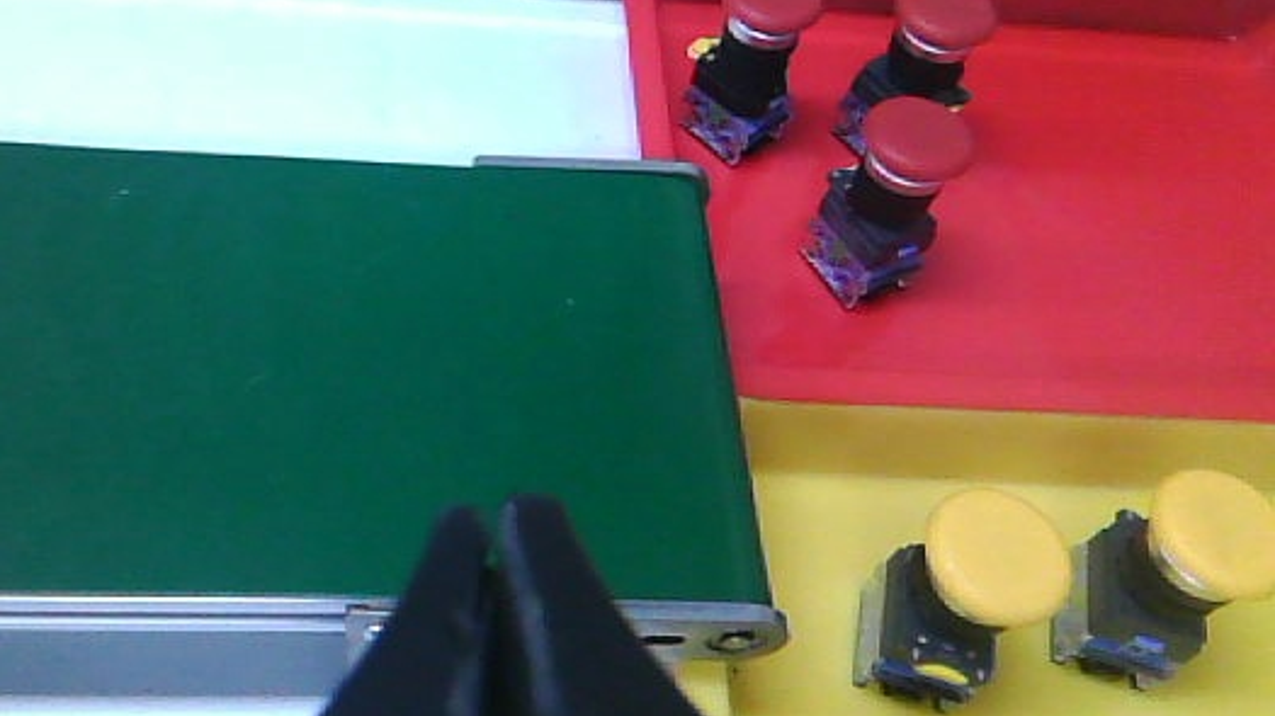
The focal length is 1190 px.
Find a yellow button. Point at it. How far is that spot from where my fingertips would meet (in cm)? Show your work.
Where the fingertips would meet: at (521, 598), depth ~ 11.7 cm
Yellow button: at (996, 554), depth ~ 31.1 cm
Ahead = object depth - fingertip depth = 31.1 - 11.7 = 19.4 cm
Right of the fingertips ~ 12.8 cm
Down from the fingertips ~ 4.1 cm
Distance = sqrt(ahead**2 + right**2 + down**2) = sqrt(19.4**2 + 12.8**2 + 4.1**2) = 23.6 cm
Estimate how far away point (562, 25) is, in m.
0.546
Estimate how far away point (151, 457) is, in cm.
31.9
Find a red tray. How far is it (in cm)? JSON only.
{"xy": [1098, 275], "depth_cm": 47.3}
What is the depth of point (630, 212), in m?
0.386
